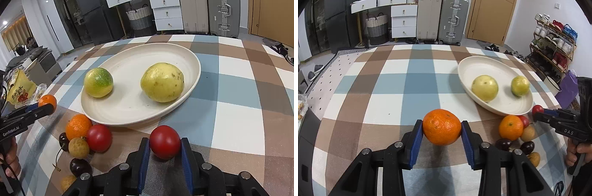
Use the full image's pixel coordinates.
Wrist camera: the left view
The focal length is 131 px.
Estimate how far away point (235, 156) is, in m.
0.13
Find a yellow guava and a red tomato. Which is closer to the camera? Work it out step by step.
Yellow guava: pixel (162, 82), depth: about 15.8 cm
Red tomato: pixel (165, 142), depth: about 11.7 cm
Comparison: 11.7 < 15.8
Closer: red tomato
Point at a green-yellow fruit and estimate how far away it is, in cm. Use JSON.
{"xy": [98, 82], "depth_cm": 19.5}
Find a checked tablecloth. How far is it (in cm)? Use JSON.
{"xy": [243, 112], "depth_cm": 16.2}
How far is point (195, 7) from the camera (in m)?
1.20
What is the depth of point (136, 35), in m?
1.80
